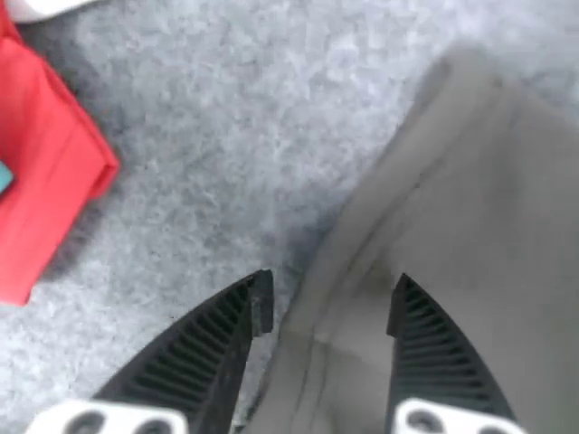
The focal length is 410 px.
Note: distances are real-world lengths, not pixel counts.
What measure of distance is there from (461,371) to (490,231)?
0.050m

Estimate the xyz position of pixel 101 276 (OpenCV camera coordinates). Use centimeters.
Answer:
(-6.5, 1.9, 13.4)

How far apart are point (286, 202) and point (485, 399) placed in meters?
0.071

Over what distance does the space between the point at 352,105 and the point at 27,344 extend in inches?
5.46

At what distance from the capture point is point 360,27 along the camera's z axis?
10.4cm

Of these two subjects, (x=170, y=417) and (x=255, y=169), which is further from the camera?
(x=255, y=169)

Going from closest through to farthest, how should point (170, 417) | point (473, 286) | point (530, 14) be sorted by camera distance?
1. point (170, 417)
2. point (530, 14)
3. point (473, 286)

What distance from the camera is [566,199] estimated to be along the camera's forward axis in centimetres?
11.8

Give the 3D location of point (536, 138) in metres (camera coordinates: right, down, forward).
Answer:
(0.065, -0.022, 0.112)

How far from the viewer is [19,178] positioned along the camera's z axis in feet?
0.358

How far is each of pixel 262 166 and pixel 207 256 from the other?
0.035 metres

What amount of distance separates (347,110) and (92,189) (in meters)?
0.072

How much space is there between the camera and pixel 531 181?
0.381ft

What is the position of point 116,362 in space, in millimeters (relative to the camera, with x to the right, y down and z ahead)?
(-66, 52, 148)

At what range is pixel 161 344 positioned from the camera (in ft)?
0.307

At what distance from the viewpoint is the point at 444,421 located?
2.86 inches

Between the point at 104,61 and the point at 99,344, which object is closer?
the point at 104,61

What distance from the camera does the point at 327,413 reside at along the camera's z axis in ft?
0.466

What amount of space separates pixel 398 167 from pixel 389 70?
2.6cm

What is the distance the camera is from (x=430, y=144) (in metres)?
0.112

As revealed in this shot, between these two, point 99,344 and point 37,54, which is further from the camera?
point 99,344

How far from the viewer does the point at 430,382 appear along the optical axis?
0.085 metres

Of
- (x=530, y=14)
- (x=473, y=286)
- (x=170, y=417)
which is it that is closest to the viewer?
(x=170, y=417)
